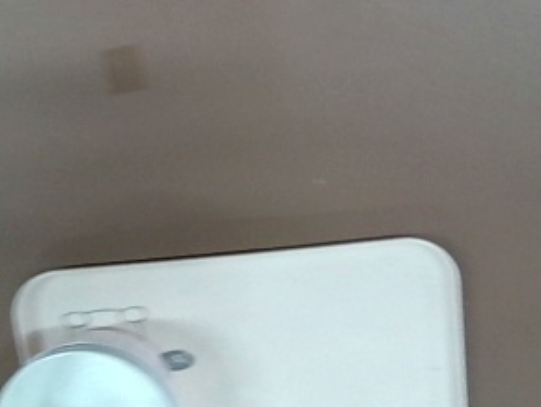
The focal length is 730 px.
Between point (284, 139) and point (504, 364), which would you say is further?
point (504, 364)

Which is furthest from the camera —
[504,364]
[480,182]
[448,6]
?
[504,364]

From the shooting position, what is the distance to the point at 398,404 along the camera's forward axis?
0.52 metres

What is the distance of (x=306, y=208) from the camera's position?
0.49 metres

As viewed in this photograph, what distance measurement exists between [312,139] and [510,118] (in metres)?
0.13

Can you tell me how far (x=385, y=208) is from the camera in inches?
19.20

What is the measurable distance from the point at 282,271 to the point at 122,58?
178 millimetres

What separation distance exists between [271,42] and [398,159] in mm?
114

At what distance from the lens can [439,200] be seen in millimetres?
485

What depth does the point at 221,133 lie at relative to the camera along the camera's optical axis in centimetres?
47.8

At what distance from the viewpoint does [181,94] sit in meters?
0.47

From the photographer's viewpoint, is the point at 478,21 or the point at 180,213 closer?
the point at 478,21

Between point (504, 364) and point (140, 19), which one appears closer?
point (140, 19)

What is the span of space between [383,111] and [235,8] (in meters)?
0.12

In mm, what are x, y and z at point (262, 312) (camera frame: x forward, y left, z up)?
(508, 6, -75)

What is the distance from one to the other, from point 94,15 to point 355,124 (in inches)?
7.21

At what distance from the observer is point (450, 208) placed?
19.15 inches

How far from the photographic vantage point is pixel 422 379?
518 millimetres

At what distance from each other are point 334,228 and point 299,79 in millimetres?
104

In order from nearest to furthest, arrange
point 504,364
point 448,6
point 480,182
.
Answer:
point 448,6
point 480,182
point 504,364

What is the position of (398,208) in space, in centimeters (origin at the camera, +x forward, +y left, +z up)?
(48.7, -8.6, -0.3)

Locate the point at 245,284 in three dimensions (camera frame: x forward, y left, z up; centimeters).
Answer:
(50.3, 1.7, -5.5)

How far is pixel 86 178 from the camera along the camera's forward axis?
1.603 ft
